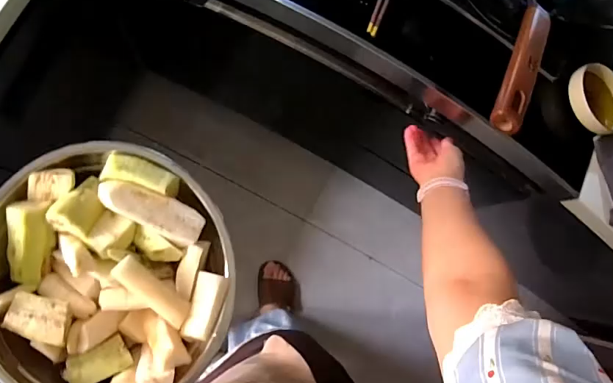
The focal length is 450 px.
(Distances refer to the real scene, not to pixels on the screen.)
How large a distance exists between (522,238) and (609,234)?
2.759 ft

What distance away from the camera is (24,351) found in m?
0.336

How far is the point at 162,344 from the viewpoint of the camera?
13.10 inches

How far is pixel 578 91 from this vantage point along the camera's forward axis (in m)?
0.589

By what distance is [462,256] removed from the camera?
0.398 m

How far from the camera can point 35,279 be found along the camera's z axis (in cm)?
33.8

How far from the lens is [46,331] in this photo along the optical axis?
302mm

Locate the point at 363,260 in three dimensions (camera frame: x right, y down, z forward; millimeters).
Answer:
(168, 199, 1307)

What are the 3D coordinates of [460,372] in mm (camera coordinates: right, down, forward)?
(106, 119, 277)

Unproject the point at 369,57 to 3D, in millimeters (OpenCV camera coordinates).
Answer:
(96, -212, 683)

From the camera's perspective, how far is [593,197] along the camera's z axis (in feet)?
2.040

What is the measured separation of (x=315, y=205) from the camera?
130.4cm

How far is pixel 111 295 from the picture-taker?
0.348 m
